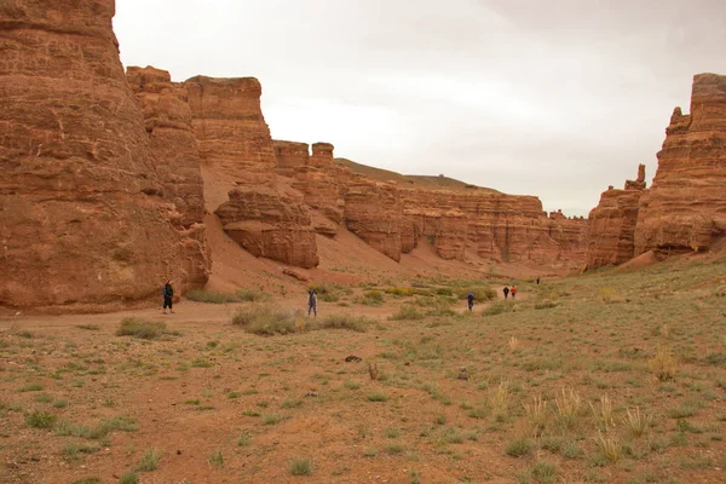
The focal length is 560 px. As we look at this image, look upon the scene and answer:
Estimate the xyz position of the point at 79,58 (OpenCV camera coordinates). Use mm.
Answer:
(-9553, -6172, 18891)

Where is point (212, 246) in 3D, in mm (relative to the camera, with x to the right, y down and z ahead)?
(-9120, 256, 33969)

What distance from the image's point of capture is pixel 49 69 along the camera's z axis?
723 inches

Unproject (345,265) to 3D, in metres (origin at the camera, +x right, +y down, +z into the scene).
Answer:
(-1.48, 1.99, 47.38)

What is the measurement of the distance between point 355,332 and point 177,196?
14.0 meters

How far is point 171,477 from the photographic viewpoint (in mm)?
6348

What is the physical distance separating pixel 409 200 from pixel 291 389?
69.7 meters

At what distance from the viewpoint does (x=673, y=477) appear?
6.03m

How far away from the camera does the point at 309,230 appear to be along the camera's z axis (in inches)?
1521

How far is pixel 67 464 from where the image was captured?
6.49 meters

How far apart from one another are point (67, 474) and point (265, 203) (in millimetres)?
31212

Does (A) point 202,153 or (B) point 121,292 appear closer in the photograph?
(B) point 121,292

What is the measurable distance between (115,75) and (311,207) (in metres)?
36.7

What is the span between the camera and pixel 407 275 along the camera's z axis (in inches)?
2121

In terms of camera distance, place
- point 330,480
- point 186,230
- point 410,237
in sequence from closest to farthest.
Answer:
point 330,480, point 186,230, point 410,237

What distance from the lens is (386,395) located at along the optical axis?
33.5 ft

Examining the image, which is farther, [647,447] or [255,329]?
[255,329]

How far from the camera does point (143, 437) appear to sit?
25.2ft

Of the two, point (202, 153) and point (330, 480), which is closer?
point (330, 480)

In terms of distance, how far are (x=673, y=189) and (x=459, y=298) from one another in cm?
1725

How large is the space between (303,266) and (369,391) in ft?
92.1

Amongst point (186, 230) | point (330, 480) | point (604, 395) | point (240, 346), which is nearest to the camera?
point (330, 480)

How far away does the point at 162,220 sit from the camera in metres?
20.7
